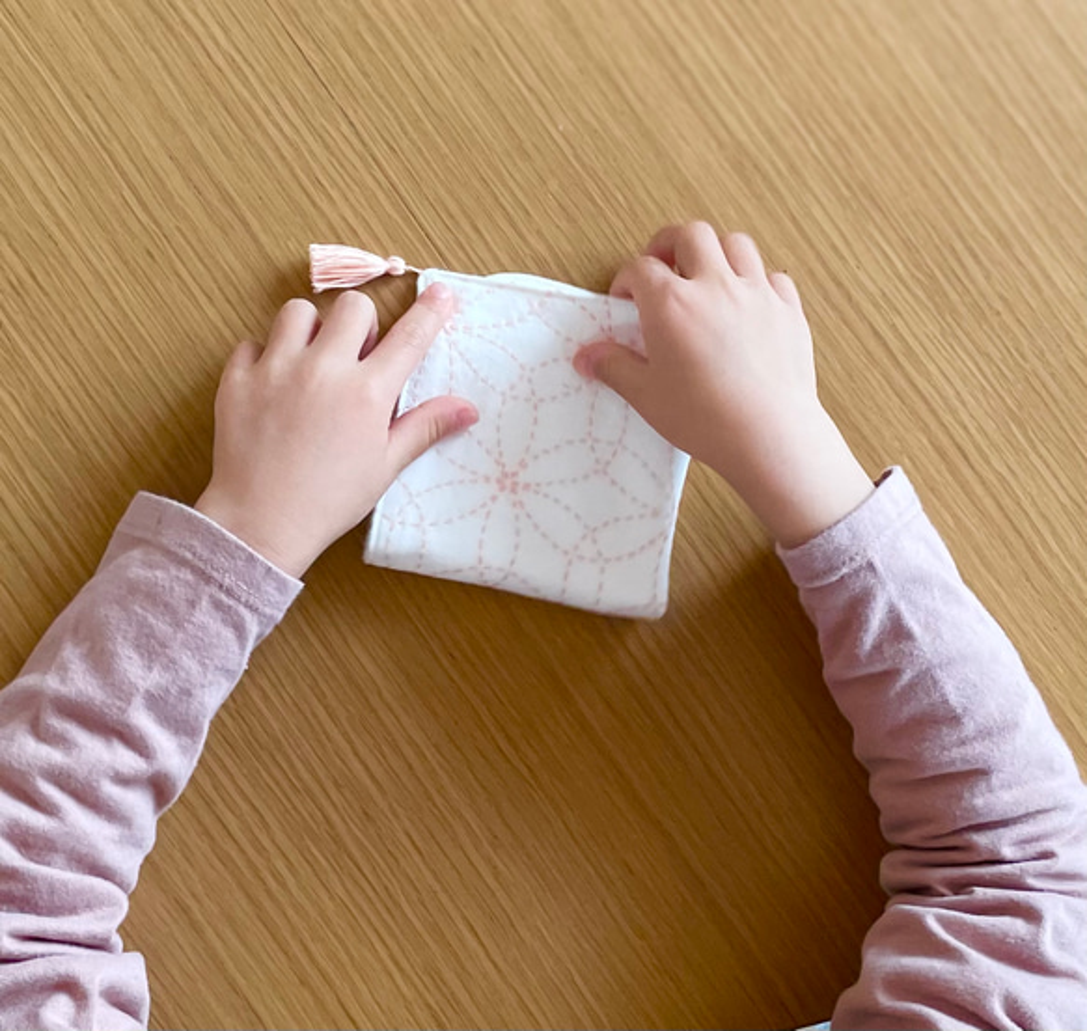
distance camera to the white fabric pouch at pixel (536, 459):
62.5 centimeters
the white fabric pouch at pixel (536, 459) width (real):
10.5 centimeters
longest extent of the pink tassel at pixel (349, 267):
3.9 centimeters
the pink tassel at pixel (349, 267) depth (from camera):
61.9 centimeters
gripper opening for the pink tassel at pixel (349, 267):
1.5 centimeters
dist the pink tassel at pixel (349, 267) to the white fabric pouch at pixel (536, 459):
9.9 centimeters
